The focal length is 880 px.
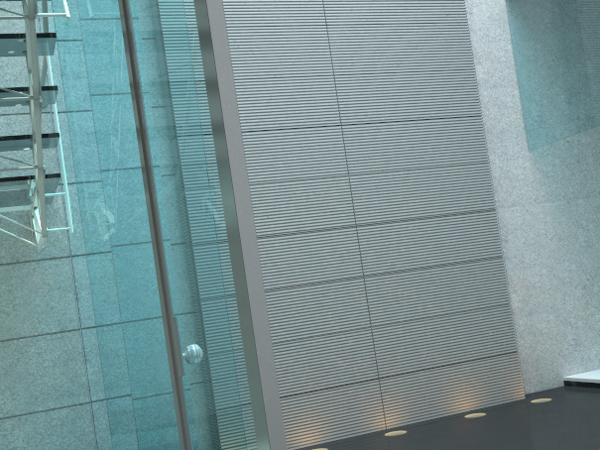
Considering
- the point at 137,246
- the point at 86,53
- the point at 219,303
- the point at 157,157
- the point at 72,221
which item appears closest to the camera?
the point at 219,303

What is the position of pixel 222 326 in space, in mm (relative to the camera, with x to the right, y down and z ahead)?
(-144, 192, 1667)

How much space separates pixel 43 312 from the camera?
16.0 ft

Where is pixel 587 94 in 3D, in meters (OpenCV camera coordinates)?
(1.77, -0.81, 5.32)

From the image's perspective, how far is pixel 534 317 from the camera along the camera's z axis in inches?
230

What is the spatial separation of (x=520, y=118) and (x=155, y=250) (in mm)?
4281

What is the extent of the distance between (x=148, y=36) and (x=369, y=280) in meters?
3.45

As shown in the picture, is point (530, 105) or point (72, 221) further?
point (530, 105)

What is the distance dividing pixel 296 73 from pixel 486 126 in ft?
4.69

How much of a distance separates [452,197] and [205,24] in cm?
420

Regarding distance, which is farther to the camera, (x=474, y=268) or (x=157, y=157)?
(x=474, y=268)

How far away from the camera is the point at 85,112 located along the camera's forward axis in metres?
3.40

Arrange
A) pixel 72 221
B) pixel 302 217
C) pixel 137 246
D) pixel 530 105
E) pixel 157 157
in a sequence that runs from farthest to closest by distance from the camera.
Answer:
pixel 530 105
pixel 302 217
pixel 72 221
pixel 137 246
pixel 157 157

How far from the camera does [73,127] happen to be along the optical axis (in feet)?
12.7

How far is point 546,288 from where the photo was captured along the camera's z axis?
5899mm

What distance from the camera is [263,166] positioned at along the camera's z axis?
17.0 ft

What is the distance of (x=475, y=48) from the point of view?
19.5 feet

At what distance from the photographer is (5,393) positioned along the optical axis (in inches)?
188

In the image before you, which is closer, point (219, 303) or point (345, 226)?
point (219, 303)

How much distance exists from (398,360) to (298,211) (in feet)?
3.57

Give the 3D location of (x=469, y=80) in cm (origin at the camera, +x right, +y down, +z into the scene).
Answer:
(111, -94, 569)

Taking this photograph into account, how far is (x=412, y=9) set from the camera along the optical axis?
5625mm

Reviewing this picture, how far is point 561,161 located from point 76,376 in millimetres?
3508
